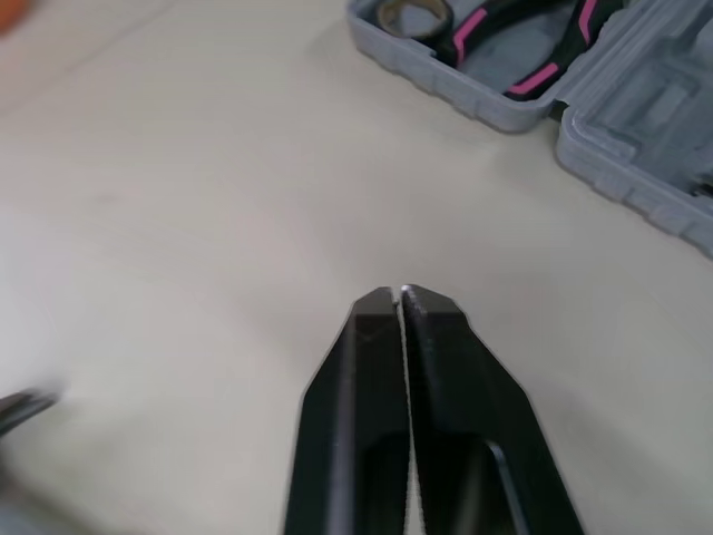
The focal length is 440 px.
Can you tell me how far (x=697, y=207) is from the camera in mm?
166

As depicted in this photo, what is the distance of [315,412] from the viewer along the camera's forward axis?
0.064 m

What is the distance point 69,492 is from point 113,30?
242mm

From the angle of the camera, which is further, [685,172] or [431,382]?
[685,172]

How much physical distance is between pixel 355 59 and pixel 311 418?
0.209 meters

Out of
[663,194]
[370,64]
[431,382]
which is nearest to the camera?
[431,382]

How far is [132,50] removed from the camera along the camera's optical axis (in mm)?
244

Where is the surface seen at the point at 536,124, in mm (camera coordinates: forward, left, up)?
(207, -84, 67)

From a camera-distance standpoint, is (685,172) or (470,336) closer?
(470,336)

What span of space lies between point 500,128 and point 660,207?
7.6 cm

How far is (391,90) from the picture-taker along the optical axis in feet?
0.716

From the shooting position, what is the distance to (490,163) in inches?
7.76

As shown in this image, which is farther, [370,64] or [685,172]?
[370,64]

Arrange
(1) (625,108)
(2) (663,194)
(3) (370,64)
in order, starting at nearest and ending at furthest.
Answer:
(2) (663,194) < (1) (625,108) < (3) (370,64)

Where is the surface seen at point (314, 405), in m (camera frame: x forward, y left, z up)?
(0.065, 0.006, -0.021)

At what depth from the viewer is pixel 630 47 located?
8.01 inches

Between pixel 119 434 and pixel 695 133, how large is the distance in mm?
267

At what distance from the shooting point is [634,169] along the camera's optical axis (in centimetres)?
17.4

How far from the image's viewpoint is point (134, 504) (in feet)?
0.469

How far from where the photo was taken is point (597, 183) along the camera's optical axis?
19.0 centimetres

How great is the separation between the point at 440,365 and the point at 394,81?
0.610 feet

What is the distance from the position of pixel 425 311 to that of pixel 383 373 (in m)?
0.018

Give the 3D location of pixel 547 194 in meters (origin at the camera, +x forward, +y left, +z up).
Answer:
(0.190, -0.082, 0.031)
